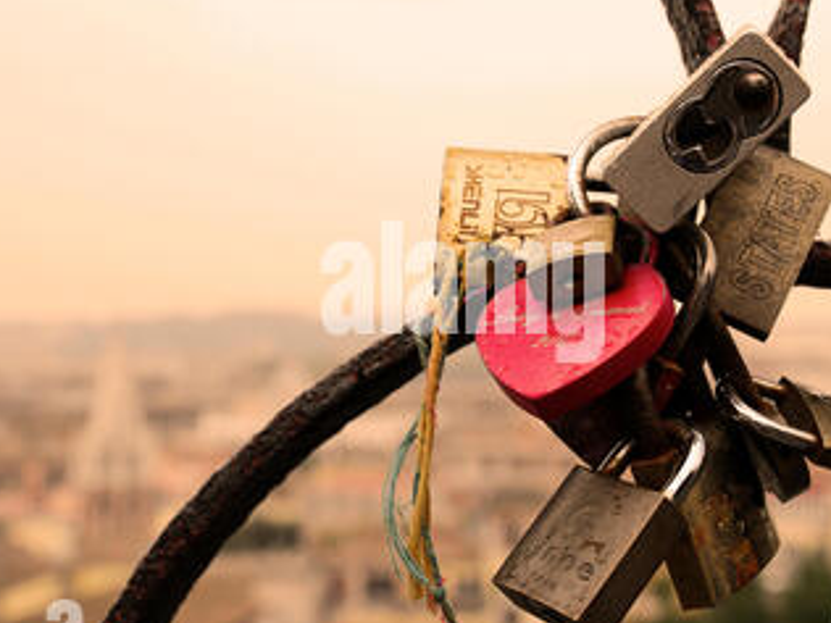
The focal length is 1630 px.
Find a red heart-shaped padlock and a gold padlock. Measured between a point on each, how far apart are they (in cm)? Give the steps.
Red heart-shaped padlock: at (574, 343), depth ≈ 36.9 cm
Gold padlock: at (574, 261), depth ≈ 37.3 cm
Gap in the image plane ≈ 1.9 cm
Depth gap = 37.3 − 36.9 = 0.4 cm
Distance = √(gap in the image plane² + depth gap²) = √(1.9² + 0.4²) = 1.9 cm
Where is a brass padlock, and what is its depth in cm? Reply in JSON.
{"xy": [598, 545], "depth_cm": 37.1}
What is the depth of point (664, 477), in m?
0.387
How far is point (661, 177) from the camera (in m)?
0.376
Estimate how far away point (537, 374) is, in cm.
36.6
